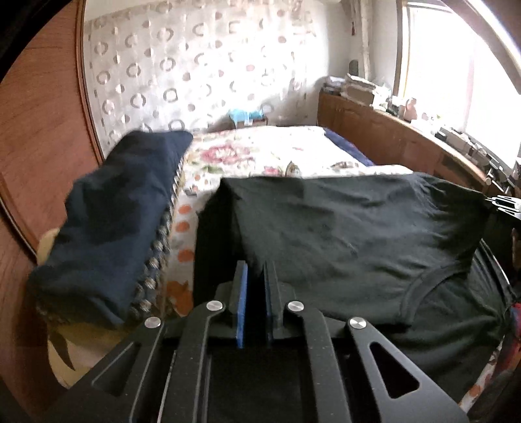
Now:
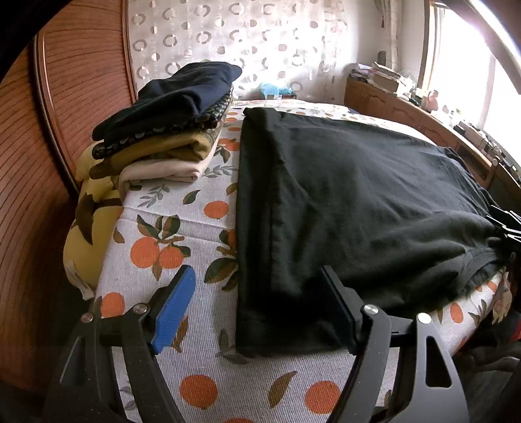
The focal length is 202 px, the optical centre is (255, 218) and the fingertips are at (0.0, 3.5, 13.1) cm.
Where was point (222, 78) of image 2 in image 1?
[153, 187]
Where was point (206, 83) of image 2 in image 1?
[129, 219]
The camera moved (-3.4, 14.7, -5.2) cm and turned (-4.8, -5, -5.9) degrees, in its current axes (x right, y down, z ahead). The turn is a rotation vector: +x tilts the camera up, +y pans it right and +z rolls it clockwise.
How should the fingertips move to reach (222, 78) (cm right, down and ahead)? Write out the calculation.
Match in image 1: (153, 187)
Lens distortion: too large to triangulate
Estimated depth ≈ 23.7 cm
Right of the camera ≈ -4.7 cm
Down from the camera ≈ -20.2 cm
From the fingertips = (right, down, depth) − fingertips = (-4.7, -20.2, 23.7) − (0.0, 3.5, 13.1) = (-4.7, -23.7, 10.6) cm
Would the fingertips close on that exact spot? no
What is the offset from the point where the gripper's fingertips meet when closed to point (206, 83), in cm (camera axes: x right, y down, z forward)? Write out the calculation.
Match in image 1: (129, 219)
Lens distortion: too large to triangulate
Estimated depth ≈ 20.6 cm
Right of the camera ≈ -6.0 cm
Down from the camera ≈ -16.9 cm
From the fingertips = (right, down, depth) − fingertips = (-6.0, -16.9, 20.6) − (0.0, 3.5, 13.1) = (-6.0, -20.4, 7.5) cm
Would the fingertips close on that exact spot? no
